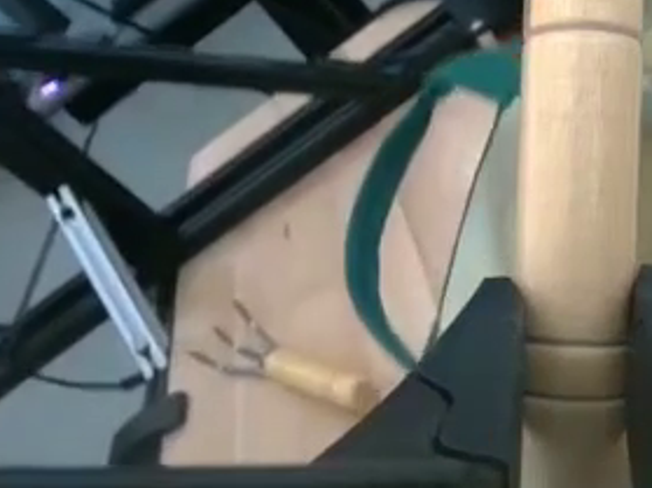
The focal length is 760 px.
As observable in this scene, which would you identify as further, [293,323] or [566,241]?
[293,323]

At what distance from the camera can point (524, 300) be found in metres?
0.098

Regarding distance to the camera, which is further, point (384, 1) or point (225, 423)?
point (384, 1)

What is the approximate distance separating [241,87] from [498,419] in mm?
529

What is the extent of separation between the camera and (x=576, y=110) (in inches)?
3.69

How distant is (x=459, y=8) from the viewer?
56.4cm

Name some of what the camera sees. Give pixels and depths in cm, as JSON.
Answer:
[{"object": "tool handle", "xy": [580, 106], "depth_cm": 9.4}]

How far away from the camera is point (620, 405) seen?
0.082 m

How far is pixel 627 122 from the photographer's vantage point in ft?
0.308

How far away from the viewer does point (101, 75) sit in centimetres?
55.4

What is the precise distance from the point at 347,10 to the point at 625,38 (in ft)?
3.438

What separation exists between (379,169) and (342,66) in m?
0.330

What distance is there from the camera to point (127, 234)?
62.5 centimetres

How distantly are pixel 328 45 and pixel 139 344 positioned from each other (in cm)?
64.3

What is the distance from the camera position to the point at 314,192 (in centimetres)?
58.1

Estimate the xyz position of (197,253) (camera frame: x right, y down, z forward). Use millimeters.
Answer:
(-98, 6, 643)

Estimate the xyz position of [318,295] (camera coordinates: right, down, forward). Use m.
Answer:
(-0.002, 0.032, 0.491)

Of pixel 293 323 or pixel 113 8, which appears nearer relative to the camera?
pixel 293 323
